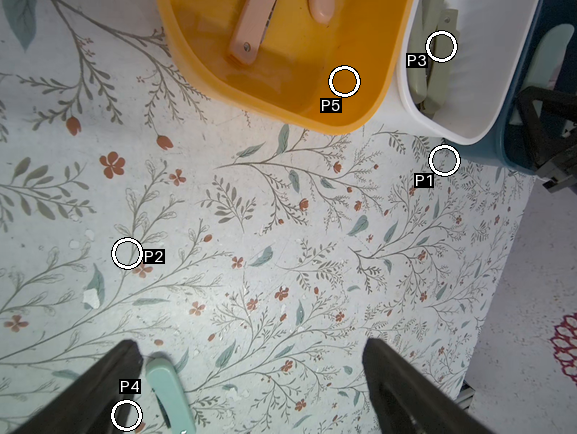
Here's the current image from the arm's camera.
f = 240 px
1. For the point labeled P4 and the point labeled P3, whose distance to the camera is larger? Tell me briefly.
My answer is the point labeled P3.
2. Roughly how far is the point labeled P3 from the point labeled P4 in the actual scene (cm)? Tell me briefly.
Somewhere around 37.6 centimetres.
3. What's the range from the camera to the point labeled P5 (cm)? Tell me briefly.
Estimated at 21.0 centimetres.
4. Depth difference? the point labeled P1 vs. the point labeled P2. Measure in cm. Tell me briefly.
Around 18.6 centimetres, I think.
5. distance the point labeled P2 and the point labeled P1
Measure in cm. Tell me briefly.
Close to 39.5 centimetres.
